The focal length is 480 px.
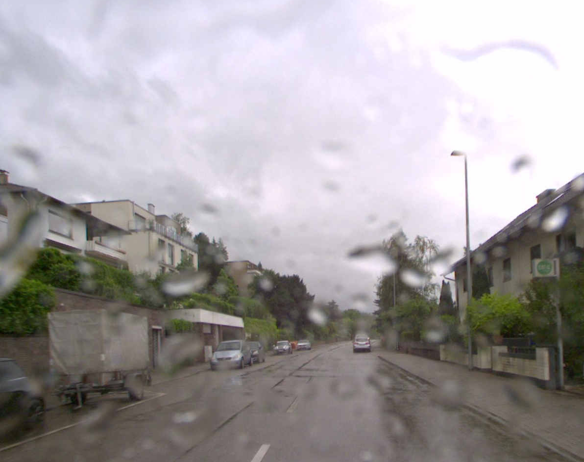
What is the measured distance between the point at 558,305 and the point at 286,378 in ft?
31.0

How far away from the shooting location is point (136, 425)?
815cm

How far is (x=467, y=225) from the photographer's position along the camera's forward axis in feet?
62.7

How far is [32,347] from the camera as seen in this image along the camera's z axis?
1472 cm

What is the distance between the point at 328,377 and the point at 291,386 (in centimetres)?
317

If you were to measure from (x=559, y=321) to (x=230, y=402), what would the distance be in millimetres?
8887

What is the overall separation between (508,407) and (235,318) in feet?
117

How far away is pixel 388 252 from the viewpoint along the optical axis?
61941 millimetres

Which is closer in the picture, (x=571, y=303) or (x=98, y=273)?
(x=571, y=303)

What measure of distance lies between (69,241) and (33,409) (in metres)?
33.8

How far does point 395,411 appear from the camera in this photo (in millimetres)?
8994

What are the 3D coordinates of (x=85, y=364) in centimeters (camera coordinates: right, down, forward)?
(-497, 320, 1139)

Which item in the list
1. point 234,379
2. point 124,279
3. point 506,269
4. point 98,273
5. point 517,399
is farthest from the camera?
point 124,279

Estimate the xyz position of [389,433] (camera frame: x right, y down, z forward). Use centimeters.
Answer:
(153, 307, 687)

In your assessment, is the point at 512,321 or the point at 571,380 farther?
the point at 512,321

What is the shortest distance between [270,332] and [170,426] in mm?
60747

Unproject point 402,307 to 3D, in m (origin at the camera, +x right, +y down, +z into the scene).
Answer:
(11.83, 8.03, 49.49)

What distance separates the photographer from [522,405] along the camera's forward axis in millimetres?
9098

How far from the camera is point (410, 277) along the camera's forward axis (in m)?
59.2

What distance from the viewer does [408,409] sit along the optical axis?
9.14 metres

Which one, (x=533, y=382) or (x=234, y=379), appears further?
(x=234, y=379)

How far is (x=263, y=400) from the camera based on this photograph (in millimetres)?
11137

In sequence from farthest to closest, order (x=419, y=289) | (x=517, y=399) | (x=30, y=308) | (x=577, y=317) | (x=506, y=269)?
(x=419, y=289) → (x=506, y=269) → (x=30, y=308) → (x=577, y=317) → (x=517, y=399)
